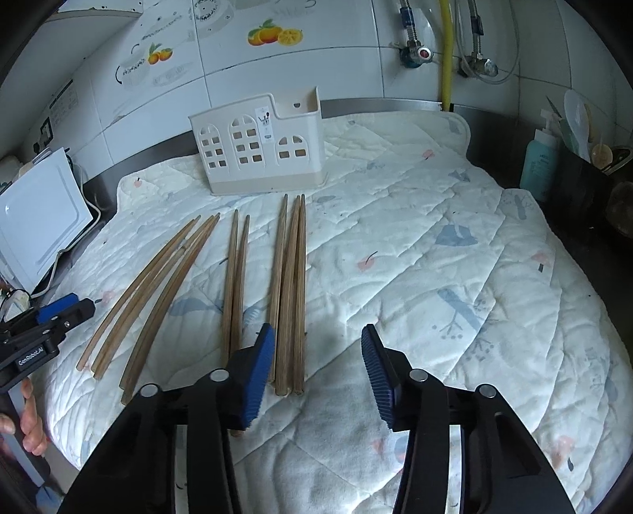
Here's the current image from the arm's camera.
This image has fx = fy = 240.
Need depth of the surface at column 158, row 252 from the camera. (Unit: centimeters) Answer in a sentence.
Seen from the camera, the surface at column 158, row 252 lies at a depth of 25.7 cm.
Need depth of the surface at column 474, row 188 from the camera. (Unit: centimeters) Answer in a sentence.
Seen from the camera, the surface at column 474, row 188 lies at a depth of 27.6 cm.
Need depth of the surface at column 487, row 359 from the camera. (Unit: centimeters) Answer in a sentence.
Seen from the camera, the surface at column 487, row 359 lies at a depth of 11.6 cm.
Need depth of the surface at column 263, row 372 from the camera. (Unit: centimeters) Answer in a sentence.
Seen from the camera, the surface at column 263, row 372 lies at a depth of 9.0 cm.
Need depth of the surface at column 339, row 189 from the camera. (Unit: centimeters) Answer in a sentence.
Seen from the camera, the surface at column 339, row 189 lies at a depth of 31.0 cm.
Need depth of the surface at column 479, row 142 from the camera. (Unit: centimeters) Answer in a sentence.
Seen from the camera, the surface at column 479, row 142 lies at a depth of 35.8 cm.
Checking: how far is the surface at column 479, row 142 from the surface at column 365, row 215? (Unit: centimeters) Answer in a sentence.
The distance separating the surface at column 479, row 142 and the surface at column 365, row 215 is roughly 35.5 cm.
